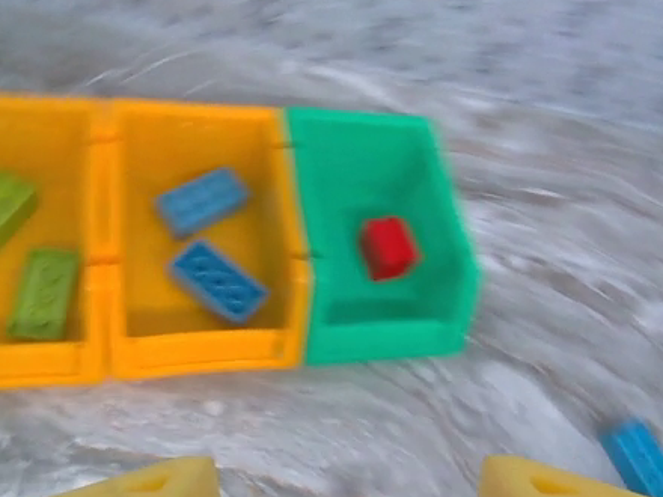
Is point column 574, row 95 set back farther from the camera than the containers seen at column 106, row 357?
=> yep
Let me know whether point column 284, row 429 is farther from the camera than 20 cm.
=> yep
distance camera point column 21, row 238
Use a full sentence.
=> Along the camera's viewing axis, point column 21, row 238 is 41.1 cm out.
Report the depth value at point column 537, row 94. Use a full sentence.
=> Looking through the camera, point column 537, row 94 is about 64.6 cm away.
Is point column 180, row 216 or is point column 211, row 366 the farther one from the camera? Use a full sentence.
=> Depth comparison of point column 180, row 216 and point column 211, row 366: the farther is point column 180, row 216.
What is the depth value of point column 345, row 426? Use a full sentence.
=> The camera sees point column 345, row 426 at a depth of 40.9 cm.
